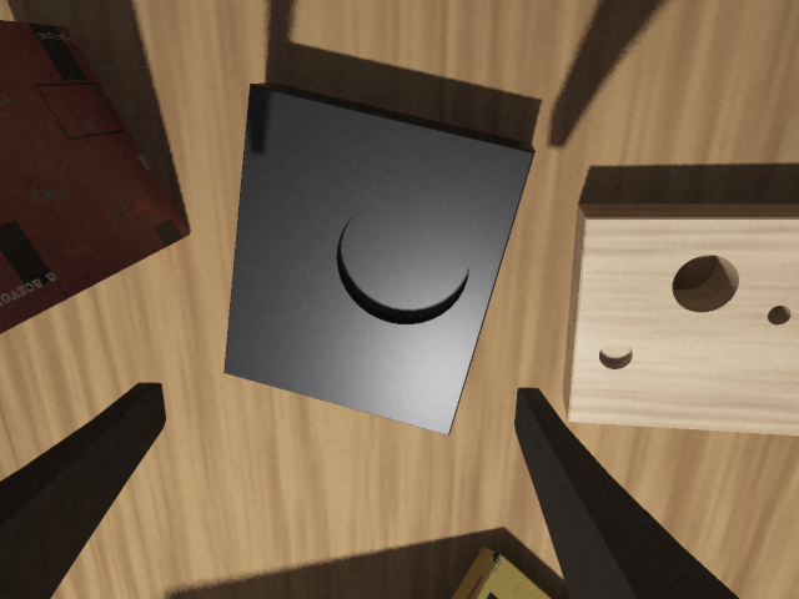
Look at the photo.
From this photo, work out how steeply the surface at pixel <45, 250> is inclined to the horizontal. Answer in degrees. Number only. 90
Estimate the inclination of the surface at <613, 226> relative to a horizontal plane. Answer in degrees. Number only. 1
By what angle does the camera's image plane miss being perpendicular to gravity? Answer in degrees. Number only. 24
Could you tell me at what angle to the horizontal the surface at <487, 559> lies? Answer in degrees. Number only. 90
